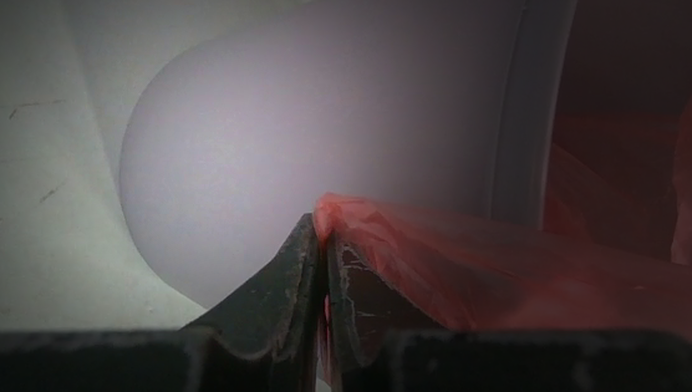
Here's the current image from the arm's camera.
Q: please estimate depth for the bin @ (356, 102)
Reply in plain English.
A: Its depth is about 18.0 centimetres.
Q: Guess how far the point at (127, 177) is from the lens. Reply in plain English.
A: The depth is 31.0 centimetres.
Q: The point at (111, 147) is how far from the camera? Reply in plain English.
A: 31.4 centimetres from the camera.
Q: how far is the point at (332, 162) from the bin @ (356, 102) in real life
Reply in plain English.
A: I get 2.2 centimetres.
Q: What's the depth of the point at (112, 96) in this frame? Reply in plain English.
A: Roughly 31.1 centimetres from the viewpoint.
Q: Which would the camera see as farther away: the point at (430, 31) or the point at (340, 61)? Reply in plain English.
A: the point at (340, 61)
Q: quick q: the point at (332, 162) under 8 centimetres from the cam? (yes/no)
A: no
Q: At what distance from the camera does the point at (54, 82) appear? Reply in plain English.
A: 28.7 centimetres.
